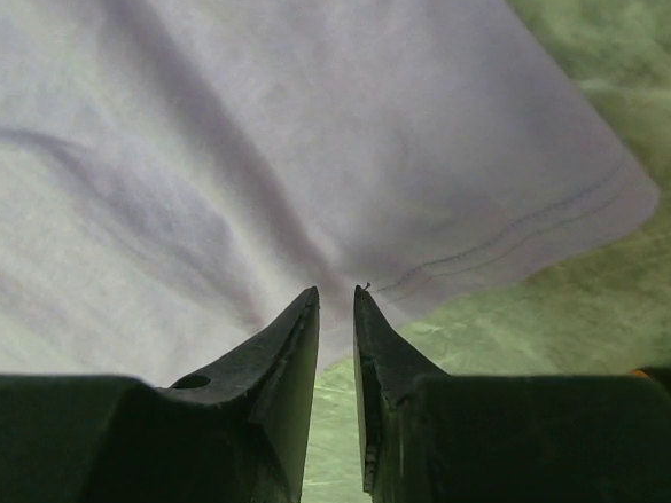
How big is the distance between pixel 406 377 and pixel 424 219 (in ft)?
0.26

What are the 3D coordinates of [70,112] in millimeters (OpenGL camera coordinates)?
(-79, 41, -135)

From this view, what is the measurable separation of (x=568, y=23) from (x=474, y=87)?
26 millimetres

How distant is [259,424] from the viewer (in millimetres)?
66

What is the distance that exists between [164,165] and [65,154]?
3.1cm

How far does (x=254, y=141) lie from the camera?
0.436 feet

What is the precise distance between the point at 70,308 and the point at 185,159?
0.381 ft

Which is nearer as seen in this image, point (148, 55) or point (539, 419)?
point (539, 419)

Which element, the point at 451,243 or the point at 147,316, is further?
the point at 147,316

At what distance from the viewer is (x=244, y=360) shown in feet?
0.29

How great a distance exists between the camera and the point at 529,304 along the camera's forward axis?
176 mm

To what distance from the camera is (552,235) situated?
0.476 ft

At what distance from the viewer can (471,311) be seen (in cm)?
18.2

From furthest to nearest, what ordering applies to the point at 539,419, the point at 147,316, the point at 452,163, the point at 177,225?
the point at 147,316, the point at 177,225, the point at 452,163, the point at 539,419

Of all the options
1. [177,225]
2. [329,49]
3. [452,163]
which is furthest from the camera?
[177,225]

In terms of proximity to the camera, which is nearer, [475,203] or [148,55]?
[148,55]

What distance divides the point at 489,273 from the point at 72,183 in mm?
142

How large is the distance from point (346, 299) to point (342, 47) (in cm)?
9.5

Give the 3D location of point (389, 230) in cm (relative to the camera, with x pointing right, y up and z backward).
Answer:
(1.8, 0.7, -15.1)

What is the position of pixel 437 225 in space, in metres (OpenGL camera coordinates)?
(0.034, 0.009, -0.148)

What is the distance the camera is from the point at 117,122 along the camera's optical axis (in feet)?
0.44

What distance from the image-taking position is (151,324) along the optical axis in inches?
8.20

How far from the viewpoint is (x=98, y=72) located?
0.384 ft
